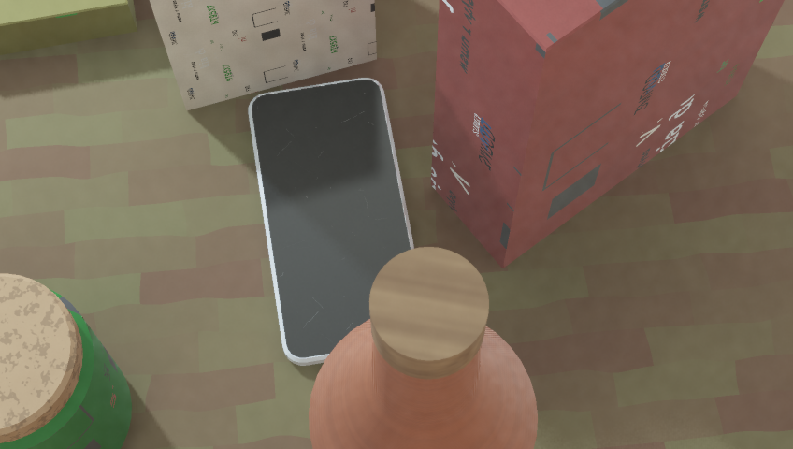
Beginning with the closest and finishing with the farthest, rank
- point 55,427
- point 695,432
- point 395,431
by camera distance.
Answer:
point 395,431 < point 55,427 < point 695,432

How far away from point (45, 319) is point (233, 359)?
0.411 feet

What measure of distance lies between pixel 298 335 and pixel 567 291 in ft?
0.440

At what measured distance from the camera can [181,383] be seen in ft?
2.060

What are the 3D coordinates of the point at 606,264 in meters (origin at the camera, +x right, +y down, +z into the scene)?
(0.105, 0.020, 0.650)

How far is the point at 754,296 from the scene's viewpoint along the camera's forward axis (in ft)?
2.109

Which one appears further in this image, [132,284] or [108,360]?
[132,284]

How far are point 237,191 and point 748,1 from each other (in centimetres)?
26.7

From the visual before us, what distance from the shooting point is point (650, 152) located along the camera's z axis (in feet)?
2.164

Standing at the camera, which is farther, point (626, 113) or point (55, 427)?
point (626, 113)

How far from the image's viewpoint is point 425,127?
0.679 meters

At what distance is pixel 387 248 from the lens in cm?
64.5

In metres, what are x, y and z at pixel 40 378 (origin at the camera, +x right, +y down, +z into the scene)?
(-0.142, 0.061, 0.518)

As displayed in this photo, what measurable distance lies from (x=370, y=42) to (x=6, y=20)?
7.42 inches

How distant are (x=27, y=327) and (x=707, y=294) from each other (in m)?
0.325

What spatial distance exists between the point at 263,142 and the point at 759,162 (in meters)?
0.256

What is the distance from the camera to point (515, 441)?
0.413 metres

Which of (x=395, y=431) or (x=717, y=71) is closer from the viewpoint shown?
(x=395, y=431)

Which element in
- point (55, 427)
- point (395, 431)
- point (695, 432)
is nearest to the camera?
point (395, 431)

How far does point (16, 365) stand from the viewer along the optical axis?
52.0cm

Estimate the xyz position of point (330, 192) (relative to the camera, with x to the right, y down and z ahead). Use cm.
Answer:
(-3.3, -1.6, 65.7)

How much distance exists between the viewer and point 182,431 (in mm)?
619

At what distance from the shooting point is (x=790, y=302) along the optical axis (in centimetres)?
64.2
